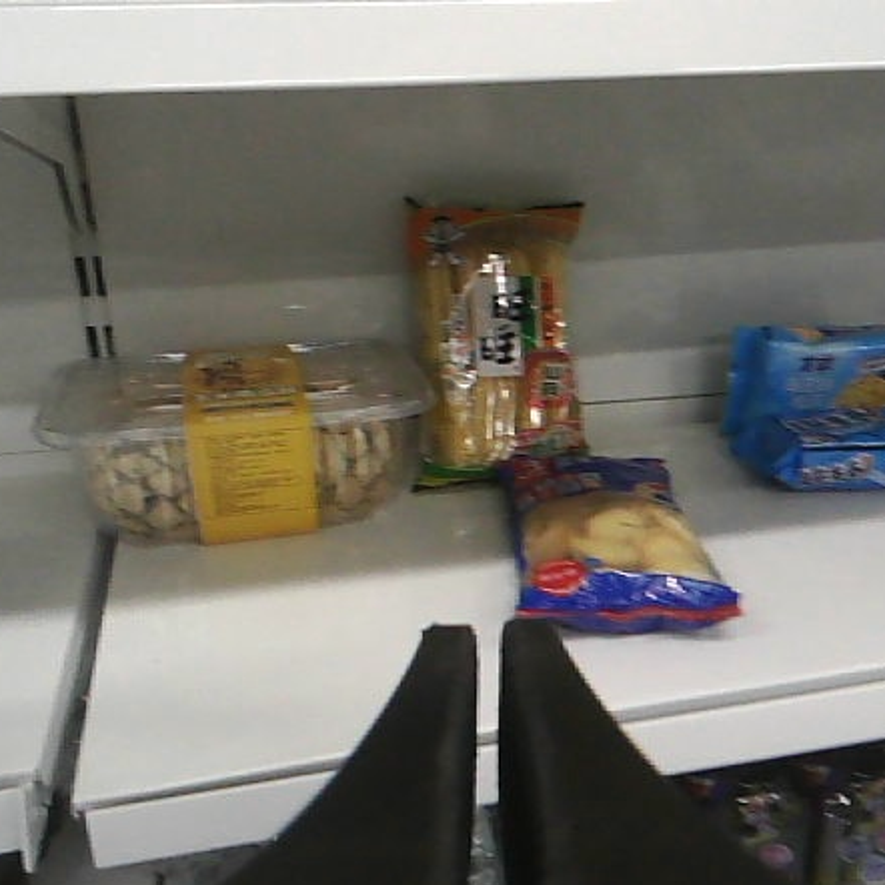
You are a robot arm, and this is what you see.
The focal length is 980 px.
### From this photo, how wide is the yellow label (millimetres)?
72

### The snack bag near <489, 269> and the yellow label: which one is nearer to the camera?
yellow label

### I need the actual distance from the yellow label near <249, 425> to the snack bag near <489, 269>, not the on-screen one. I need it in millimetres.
213

